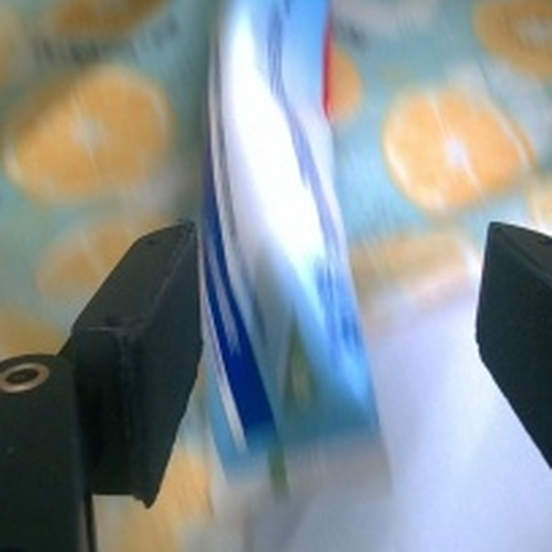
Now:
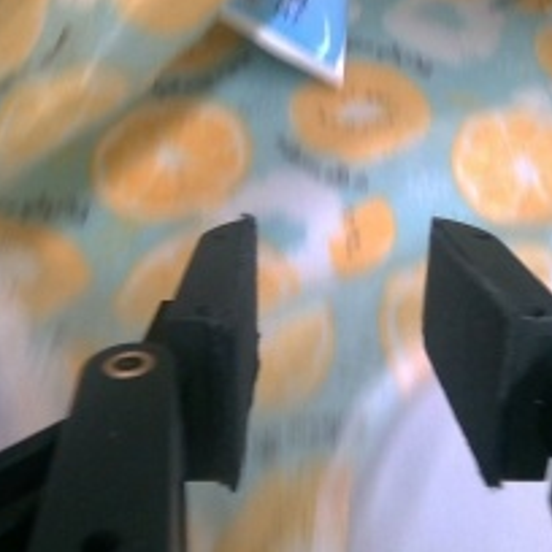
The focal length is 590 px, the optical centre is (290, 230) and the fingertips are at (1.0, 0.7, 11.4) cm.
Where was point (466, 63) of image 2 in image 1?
[402, 35]
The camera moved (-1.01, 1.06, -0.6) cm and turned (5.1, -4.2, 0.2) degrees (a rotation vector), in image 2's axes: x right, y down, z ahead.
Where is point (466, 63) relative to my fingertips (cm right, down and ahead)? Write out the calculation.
In image 1: (402, 35)
Lens distortion: small
Corrected for the turn = (402, 35) rotated by (-5.1, 4.2, -0.2) degrees = (444, 89)
Parallax in y = 89 - 63 = 26 px
Pixels from centre = 89 - 230 = -141 px
Depth = (focal length * move down - pixels from centre * move ahead) / parallax = (590 * 1.06 - (-141) * (-0.6)) / 26 = (625.4 - 84.6) / 26 = 540.8 / 26 = 20.8 cm
Right of the camera = (x - centre x) * depth / focal length = (466 - 290) * 20.8 / 590 = 6.2 cm
Down from the camera = (y - centre y) * depth / focal length = (63 - 230) * 20.8 / 590 = -5.9 cm
Offset = (right, down, depth) - fingertips = (6.2, -5.9, 20.8) - (1.0, 0.7, 11.4) = (5.2, -6.6, 9.4) cm
Between the fingers? no
